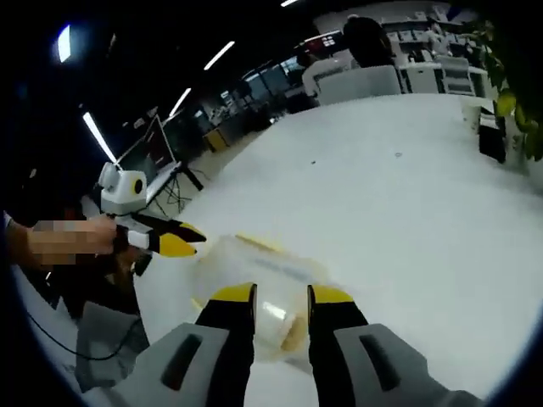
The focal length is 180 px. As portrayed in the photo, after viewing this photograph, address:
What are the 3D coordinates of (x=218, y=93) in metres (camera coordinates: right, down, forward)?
(-1.820, -3.371, 4.371)

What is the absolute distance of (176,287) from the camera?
1.082 feet

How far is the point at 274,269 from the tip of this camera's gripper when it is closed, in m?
0.14

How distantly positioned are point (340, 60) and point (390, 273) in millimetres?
2404

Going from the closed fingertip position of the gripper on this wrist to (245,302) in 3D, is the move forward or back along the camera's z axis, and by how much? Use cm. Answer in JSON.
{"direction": "back", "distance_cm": 4.6}

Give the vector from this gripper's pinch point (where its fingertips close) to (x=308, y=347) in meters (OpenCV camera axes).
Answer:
(0.021, 0.103, 0.026)

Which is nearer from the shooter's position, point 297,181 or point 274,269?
point 274,269

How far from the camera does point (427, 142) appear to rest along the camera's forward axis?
288 mm

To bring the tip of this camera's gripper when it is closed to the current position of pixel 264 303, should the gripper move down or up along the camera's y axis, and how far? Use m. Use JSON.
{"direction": "down", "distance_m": 0.081}

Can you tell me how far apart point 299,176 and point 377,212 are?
22.1cm

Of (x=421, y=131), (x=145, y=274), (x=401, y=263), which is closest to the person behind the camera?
(x=401, y=263)

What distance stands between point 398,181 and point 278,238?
0.24m

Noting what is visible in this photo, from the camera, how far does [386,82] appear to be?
599 millimetres

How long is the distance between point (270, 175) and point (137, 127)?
5855 mm

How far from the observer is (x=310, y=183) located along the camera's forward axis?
0.38 meters

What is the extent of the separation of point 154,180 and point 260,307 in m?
0.94

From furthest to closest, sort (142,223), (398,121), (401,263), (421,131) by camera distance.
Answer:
1. (398,121)
2. (421,131)
3. (142,223)
4. (401,263)

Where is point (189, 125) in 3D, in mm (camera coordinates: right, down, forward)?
(-2796, -2535, 4673)

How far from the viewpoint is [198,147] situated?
506.5 centimetres

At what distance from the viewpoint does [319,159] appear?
44.0 centimetres

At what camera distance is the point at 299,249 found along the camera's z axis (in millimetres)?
268

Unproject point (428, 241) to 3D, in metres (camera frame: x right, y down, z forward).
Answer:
(0.193, 0.045, 0.169)

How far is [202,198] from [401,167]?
64.2cm

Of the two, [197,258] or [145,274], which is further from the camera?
[145,274]

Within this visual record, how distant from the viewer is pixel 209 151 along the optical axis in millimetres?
5324

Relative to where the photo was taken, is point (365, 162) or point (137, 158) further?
point (137, 158)

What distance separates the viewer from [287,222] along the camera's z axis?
0.33 meters
